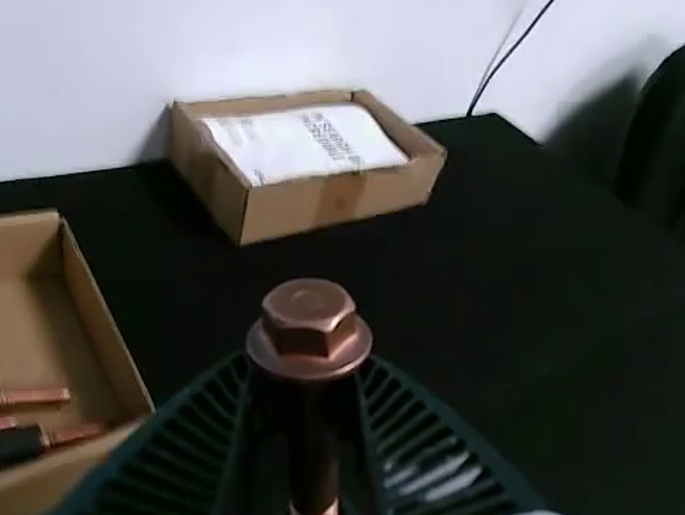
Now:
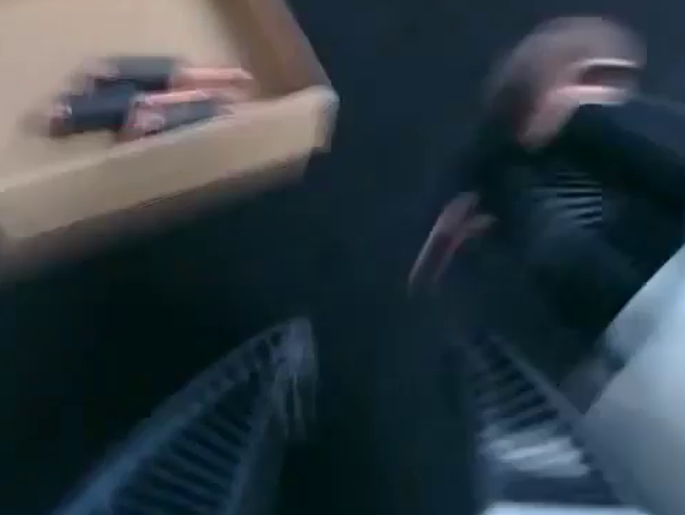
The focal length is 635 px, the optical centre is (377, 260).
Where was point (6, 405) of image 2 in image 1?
out of view
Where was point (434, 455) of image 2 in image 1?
out of view
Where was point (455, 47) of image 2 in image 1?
hidden
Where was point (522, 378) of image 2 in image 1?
on the gripper
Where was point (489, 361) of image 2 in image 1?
on the gripper
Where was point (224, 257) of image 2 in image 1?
out of view
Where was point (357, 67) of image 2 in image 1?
[199, 370]
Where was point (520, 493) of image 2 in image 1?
on the gripper
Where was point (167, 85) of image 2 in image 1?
out of view
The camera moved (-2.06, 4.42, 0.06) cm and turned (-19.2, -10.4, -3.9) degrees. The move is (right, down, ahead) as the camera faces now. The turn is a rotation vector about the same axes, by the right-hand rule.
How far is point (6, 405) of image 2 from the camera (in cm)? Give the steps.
Match in image 1: out of view, so can't triangulate
Estimated depth ≈ 24.5 cm
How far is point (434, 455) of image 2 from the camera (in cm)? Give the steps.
Match in image 1: out of view, so can't triangulate
Estimated depth ≈ 25.7 cm
